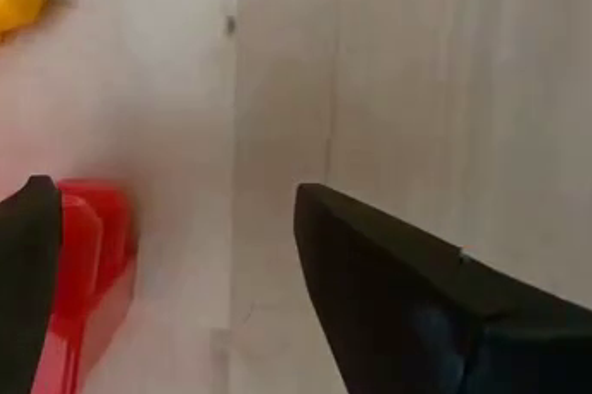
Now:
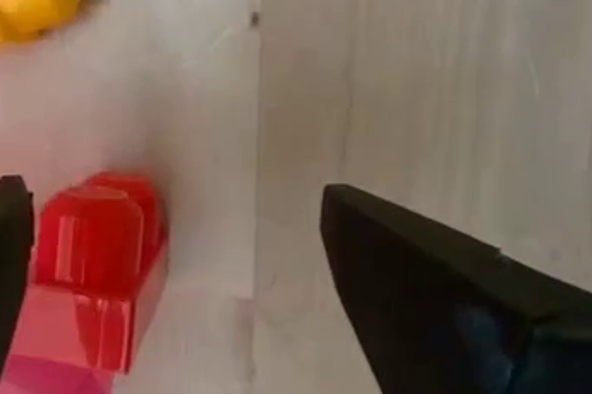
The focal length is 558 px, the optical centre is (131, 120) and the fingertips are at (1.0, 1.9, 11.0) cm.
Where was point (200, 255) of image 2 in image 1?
[171, 279]
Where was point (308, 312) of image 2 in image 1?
[289, 348]
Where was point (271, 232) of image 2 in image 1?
[249, 256]
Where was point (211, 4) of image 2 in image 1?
[185, 8]
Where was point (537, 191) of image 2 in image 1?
[539, 209]
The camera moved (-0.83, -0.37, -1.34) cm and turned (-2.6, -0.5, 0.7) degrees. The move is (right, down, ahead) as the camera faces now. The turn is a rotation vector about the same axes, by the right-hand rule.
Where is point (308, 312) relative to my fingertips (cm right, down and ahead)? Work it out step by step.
Match in image 1: (289, 348)
Lens distortion: small
Without the rotation = (289, 348) rotated by (2.6, 0.5, -0.7) degrees = (294, 318)
Parallax in x = 294 - 308 = -14 px
Pixels from centre = 294 - 131 = 163 px
Depth = (focal length × move right - pixels from centre × move ahead) / parallax = (558 × (-0.83) - 163 × (-1.34)) / (-14) = (-463.14 - (-218.42)) / (-14) = -244.72 / (-14) = 17.5 cm
Right of the camera = (x - centre x) × depth / focal length = (308 - 131) × 17.5 / 558 = 5.6 cm
Down from the camera = (y - centre y) × depth / focal length = (312 - 120) × 17.5 / 558 = 6.0 cm
From the fingertips = (right, down, depth) - fingertips = (5.6, 6.0, 17.5) - (1.0, 1.9, 11.0) = (4.6, 4.1, 6.5) cm
Would closing now pinch that exact spot? no
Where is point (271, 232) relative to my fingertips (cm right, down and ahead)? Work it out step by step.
Match in image 1: (249, 256)
Lens distortion: small
Without the rotation = (249, 256) rotated by (2.6, 0.5, -0.7) degrees = (254, 228)
Parallax in x = 254 - 271 = -17 px
Pixels from centre = 254 - 131 = 123 px
Depth = (focal length × move right - pixels from centre × move ahead) / parallax = (558 × (-0.83) - 123 × (-1.34)) / (-17) = (-463.14 - (-164.82)) / (-17) = -298.32 / (-17) = 17.5 cm
Right of the camera = (x - centre x) × depth / focal length = (271 - 131) × 17.5 / 558 = 4.4 cm
Down from the camera = (y - centre y) × depth / focal length = (232 - 120) × 17.5 / 558 = 3.5 cm
From the fingertips = (right, down, depth) - fingertips = (4.4, 3.5, 17.5) - (1.0, 1.9, 11.0) = (3.4, 1.6, 6.5) cm
Would closing now pinch that exact spot? no
